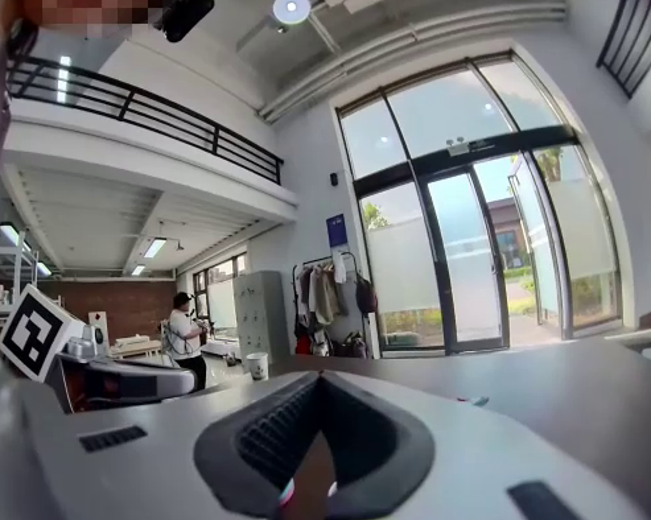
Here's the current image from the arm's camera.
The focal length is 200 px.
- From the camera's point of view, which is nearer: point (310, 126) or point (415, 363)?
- Point (415, 363), it seems.
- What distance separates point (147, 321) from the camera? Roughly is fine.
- 4.7m from the camera.
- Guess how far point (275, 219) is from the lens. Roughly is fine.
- It's 3.2m away.
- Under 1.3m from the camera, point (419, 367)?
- Yes
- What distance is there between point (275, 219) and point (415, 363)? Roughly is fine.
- ~3.1m
